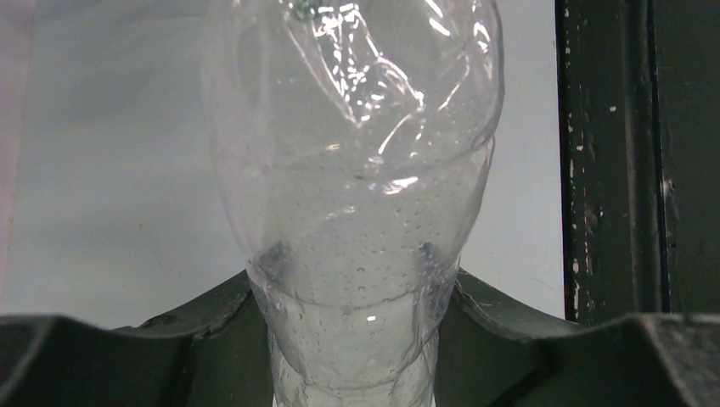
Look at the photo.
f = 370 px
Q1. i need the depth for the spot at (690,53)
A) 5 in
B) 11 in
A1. B

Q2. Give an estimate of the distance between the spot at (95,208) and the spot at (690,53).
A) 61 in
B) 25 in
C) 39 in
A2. B

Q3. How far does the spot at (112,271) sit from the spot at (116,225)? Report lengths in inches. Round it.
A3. 2 in

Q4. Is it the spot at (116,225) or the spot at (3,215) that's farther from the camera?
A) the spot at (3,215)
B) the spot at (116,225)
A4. A

